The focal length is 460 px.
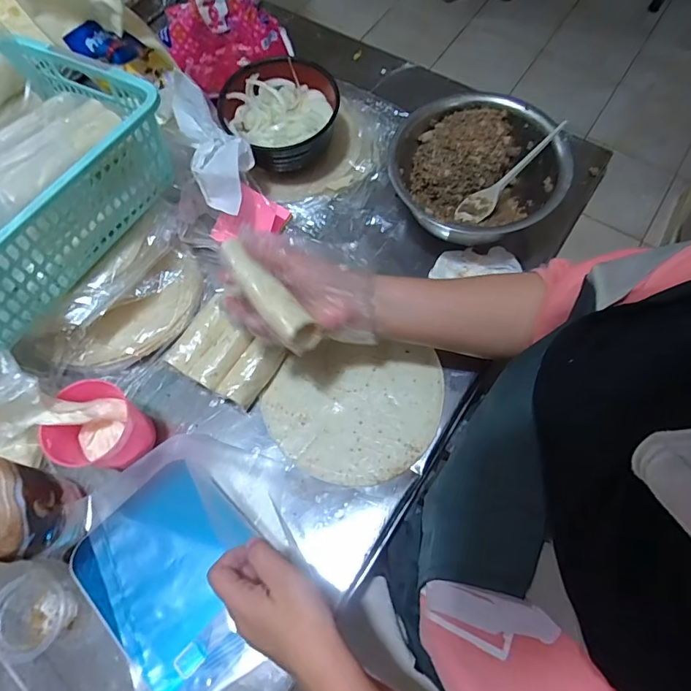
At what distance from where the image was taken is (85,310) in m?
0.47

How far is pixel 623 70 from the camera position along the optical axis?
1.87 m

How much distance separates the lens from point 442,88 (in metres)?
0.67

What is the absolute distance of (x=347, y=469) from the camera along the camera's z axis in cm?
46.2

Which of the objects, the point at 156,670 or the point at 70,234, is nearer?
the point at 156,670

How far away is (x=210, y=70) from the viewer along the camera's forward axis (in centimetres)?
59.8

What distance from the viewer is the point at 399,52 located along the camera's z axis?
2139 millimetres

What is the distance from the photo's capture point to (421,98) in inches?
26.80

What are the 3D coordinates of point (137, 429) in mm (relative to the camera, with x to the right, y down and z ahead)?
(-207, 84, 458)

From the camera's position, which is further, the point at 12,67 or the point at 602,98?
the point at 602,98

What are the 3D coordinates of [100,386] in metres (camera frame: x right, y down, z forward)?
(-0.230, 0.039, 0.432)

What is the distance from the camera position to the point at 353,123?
0.62 m

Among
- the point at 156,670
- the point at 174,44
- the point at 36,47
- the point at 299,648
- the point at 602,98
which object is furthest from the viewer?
the point at 602,98

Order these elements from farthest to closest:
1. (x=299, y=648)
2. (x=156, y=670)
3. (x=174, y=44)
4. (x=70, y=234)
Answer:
1. (x=174, y=44)
2. (x=70, y=234)
3. (x=156, y=670)
4. (x=299, y=648)

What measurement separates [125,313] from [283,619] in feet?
1.19

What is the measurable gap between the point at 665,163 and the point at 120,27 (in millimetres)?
1590

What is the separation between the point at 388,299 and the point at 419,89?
1.380 feet

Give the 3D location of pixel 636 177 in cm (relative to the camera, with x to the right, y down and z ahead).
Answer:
(90.5, -52.1, 143.1)

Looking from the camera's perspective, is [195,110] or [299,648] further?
[195,110]

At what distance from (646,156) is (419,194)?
128.3 cm

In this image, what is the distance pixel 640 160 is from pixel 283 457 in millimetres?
1538

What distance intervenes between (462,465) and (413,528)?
4.92 inches

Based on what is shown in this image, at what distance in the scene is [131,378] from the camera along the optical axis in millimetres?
503
